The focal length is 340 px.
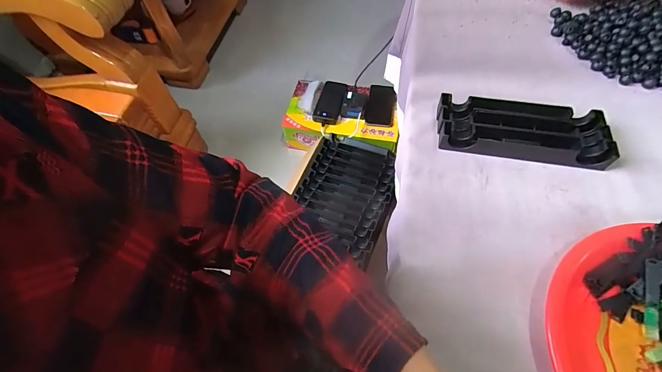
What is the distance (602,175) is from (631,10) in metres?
0.342

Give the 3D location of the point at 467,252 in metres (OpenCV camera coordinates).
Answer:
(0.151, 0.074, 0.371)

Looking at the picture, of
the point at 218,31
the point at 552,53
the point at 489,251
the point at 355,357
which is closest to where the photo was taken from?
the point at 355,357

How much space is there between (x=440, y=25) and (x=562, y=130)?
1.008ft

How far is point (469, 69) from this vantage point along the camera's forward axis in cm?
52.1

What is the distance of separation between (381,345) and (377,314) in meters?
0.019

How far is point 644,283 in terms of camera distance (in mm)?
325

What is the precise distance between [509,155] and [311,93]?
29.74 inches

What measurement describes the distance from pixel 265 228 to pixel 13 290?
6.38 inches

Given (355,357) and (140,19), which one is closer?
(355,357)

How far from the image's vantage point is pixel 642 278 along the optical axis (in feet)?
1.072

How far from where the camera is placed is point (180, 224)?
242 mm

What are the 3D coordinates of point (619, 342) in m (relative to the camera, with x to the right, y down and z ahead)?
(0.269, 0.145, 0.314)

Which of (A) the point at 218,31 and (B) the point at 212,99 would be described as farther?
(A) the point at 218,31

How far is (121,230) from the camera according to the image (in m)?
0.186

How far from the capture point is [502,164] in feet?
1.395

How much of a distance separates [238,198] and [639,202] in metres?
0.452

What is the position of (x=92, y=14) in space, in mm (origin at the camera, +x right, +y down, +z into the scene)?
(-438, -315, 619)

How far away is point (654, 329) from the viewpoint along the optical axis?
0.310 meters

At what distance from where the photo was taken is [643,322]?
317mm

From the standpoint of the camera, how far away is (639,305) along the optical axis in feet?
1.056

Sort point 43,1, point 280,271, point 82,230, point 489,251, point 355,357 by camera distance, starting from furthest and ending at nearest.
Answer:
point 43,1 > point 489,251 > point 280,271 > point 355,357 > point 82,230

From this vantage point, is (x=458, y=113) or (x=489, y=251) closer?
(x=489, y=251)
